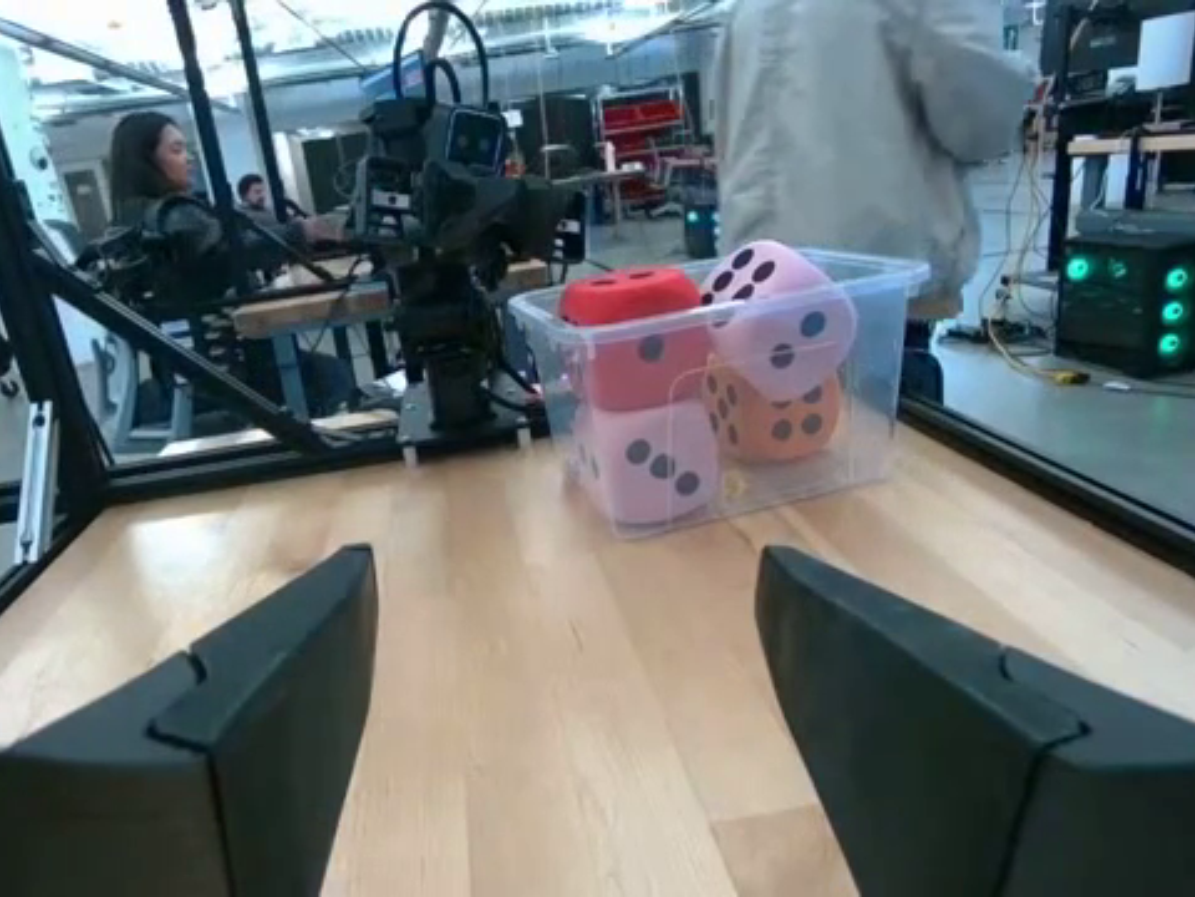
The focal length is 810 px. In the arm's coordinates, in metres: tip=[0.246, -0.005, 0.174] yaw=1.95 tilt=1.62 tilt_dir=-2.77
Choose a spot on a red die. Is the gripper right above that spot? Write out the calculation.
Red die: pixel (636, 372)
Spot straight below the gripper: below the image
Offset right in the image ~ 0.065 m
Offset up in the image ~ 0.392 m
Image right, in the arm's axes = (cos(yaw), sin(yaw)) = (cos(1.95), sin(1.95)) = (-0.370, 0.929)
Image up, in the arm's axes = (-sin(yaw), cos(yaw)) = (-0.929, -0.370)
Move = offset right * image right + offset up * image up = 0.065 * (-0.370, 0.929) + 0.392 * (-0.929, -0.370) = (-0.388, -0.085) m
New position = tip + move = (0.246, -0.005) + (-0.388, -0.085) = (-0.142, -0.090) m
Length of the move = sqrt((-0.388)**2 + (-0.085)**2) = 0.397 m
Lined up (within 0.02 m)? 0.397 >= 0.02, so no
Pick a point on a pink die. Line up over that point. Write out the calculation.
Pink die: pixel (785, 340)
Spot straight below the gripper: below the image
Offset right in the image ~ 0.161 m
Offset up in the image ~ 0.404 m
Image right, in the arm's axes = (cos(yaw), sin(yaw)) = (cos(1.95), sin(1.95)) = (-0.370, 0.929)
Image up, in the arm's axes = (-sin(yaw), cos(yaw)) = (-0.929, -0.370)
Move = offset right * image right + offset up * image up = 0.161 * (-0.370, 0.929) + 0.404 * (-0.929, -0.370) = (-0.435, 0.000) m
New position = tip + move = (0.246, -0.005) + (-0.435, 0.000) = (-0.189, -0.005) m
Length of the move = sqrt((-0.435)**2 + 0.000**2) = 0.435 m
Lined up already (within 0.02 m)? 0.435 >= 0.02, so no
